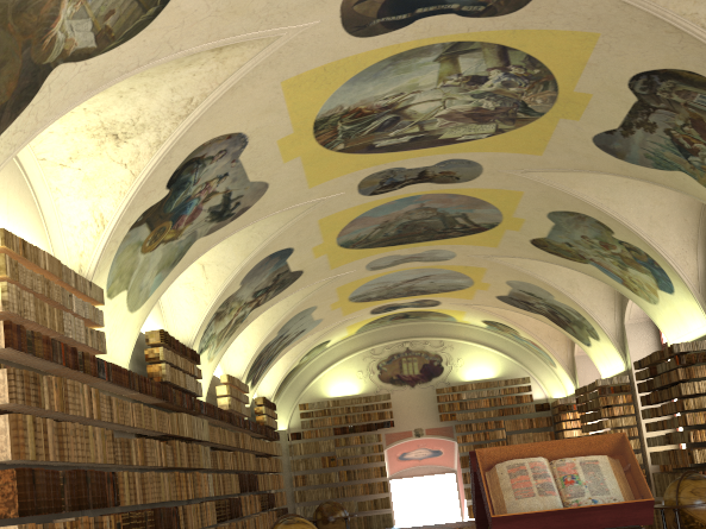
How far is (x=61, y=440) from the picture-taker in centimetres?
1157

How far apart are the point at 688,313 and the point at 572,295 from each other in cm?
651

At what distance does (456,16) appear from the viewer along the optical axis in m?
13.8

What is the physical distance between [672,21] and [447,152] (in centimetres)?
640

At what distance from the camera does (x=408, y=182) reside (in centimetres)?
2114

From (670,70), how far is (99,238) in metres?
8.13

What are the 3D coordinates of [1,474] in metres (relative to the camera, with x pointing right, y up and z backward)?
(-3.47, -2.08, -10.11)

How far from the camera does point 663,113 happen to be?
1630 cm

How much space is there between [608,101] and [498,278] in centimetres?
1467

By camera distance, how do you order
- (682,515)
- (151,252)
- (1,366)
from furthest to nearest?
(151,252), (682,515), (1,366)

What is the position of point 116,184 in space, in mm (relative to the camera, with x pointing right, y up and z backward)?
(-3222, 1089, -14207)

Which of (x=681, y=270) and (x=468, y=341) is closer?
(x=681, y=270)

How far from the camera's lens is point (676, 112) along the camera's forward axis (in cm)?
1610

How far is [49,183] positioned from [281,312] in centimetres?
1553

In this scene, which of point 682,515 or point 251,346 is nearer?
point 682,515

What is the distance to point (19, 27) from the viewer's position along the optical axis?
30.8 feet

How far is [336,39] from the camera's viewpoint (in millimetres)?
13677

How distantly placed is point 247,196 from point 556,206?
744 centimetres

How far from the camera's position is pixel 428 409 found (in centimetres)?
3941

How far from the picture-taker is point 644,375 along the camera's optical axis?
80.5ft

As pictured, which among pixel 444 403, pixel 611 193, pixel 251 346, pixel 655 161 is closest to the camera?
pixel 655 161

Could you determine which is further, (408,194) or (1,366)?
(408,194)

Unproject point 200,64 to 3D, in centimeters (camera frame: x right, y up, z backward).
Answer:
(-188, 246, -1299)
